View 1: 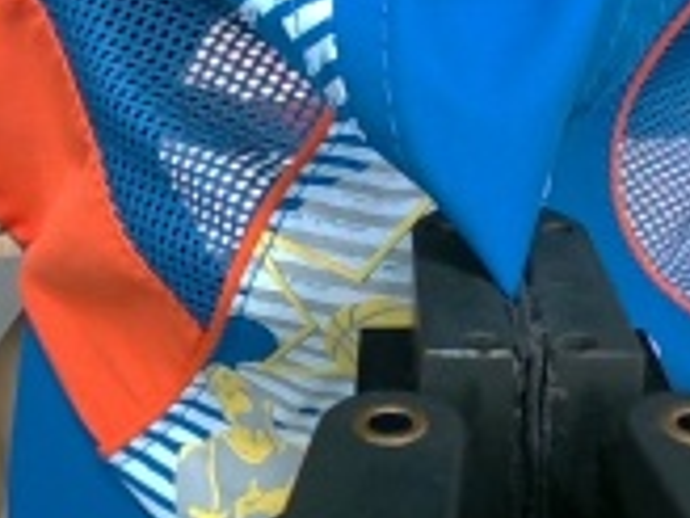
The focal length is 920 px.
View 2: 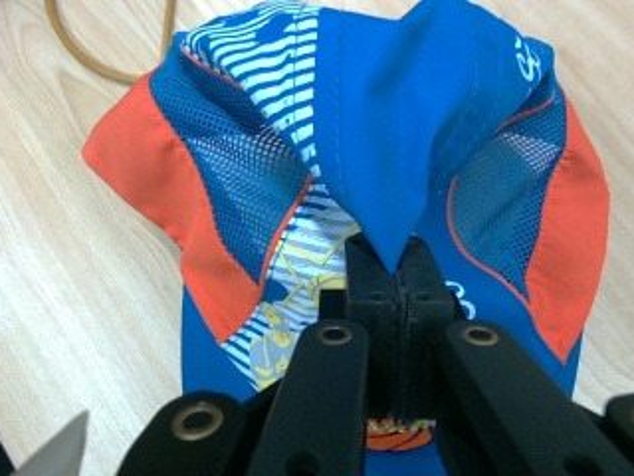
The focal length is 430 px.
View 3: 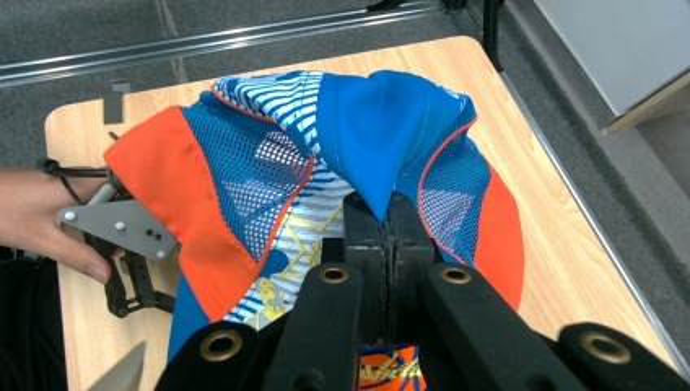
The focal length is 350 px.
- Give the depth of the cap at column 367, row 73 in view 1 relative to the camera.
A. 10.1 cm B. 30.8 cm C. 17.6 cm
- A.
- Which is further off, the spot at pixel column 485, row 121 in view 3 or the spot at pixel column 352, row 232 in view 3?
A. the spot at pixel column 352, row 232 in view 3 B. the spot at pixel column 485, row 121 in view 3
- B.
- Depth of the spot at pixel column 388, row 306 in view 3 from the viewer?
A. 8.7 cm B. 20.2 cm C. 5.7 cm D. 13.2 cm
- A.
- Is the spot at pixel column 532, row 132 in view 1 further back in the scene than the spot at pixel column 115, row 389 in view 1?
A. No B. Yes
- A.
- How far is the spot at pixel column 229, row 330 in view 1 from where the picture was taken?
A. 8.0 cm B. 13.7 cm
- B.
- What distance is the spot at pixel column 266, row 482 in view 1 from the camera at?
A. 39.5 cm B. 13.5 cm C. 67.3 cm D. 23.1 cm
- B.
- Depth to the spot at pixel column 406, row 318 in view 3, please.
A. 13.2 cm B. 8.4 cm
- B.
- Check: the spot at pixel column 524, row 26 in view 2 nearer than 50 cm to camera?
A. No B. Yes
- B.
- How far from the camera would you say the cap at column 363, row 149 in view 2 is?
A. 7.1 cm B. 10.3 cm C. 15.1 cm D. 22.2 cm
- B.
